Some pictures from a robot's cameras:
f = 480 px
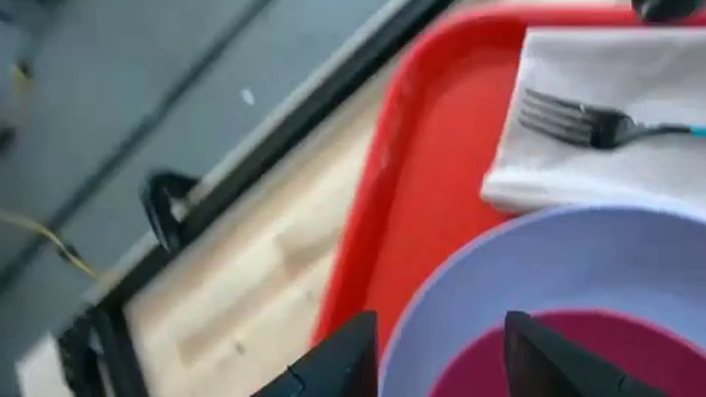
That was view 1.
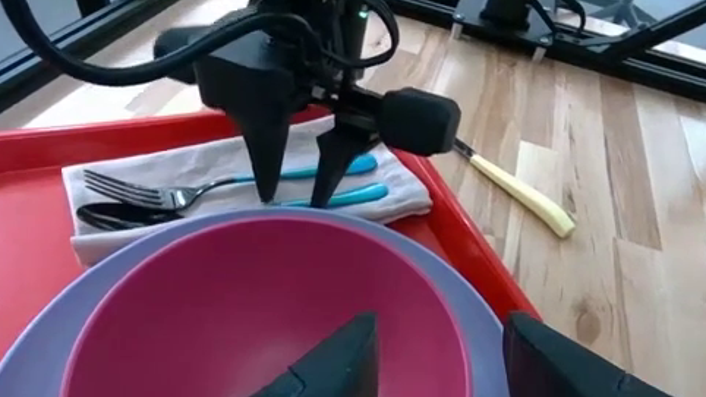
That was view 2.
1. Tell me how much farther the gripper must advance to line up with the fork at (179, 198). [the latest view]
About 22.9 centimetres along the axis.
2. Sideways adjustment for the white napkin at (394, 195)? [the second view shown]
Probably 1.8 centimetres left.
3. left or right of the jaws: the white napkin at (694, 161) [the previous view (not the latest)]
Right, I think.
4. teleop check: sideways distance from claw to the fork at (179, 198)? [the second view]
Approximately 16.9 centimetres left.
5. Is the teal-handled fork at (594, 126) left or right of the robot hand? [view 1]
From what I can see, right.
